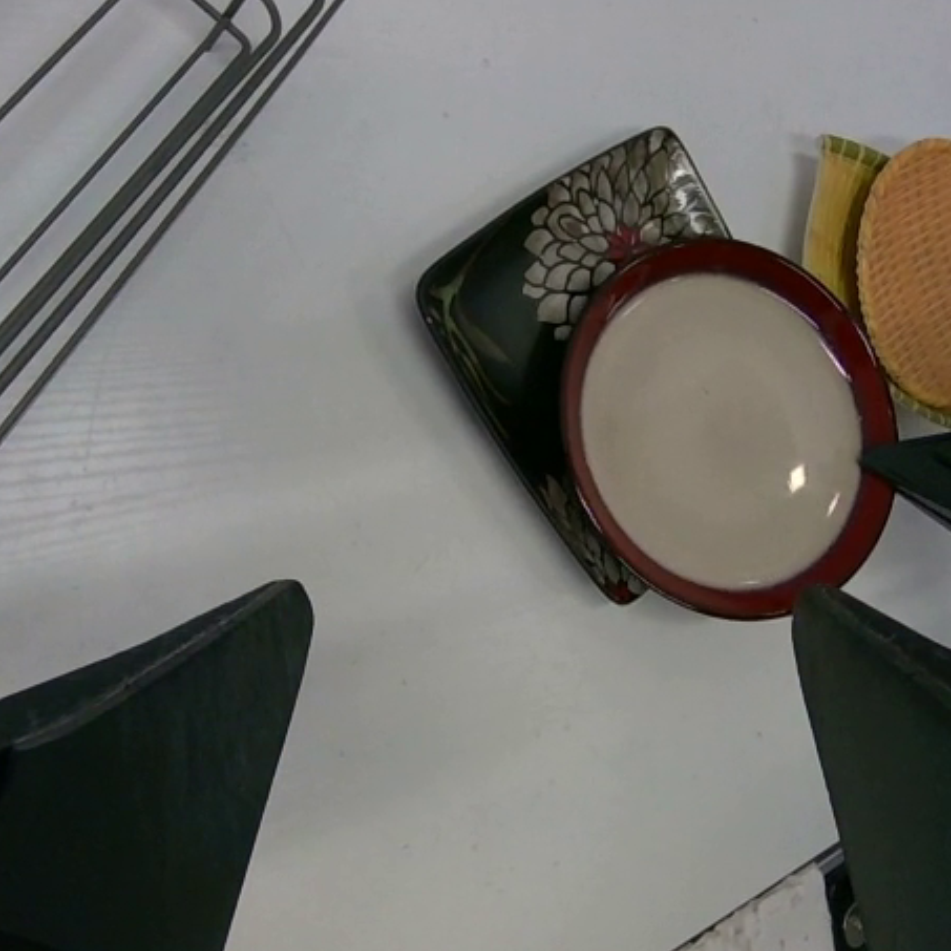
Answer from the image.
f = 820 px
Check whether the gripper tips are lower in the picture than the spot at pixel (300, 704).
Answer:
No
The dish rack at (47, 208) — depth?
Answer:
About 0.30 m
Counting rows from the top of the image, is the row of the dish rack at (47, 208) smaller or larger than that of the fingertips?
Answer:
Smaller
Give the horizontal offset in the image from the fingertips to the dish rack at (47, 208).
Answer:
0.19 m left
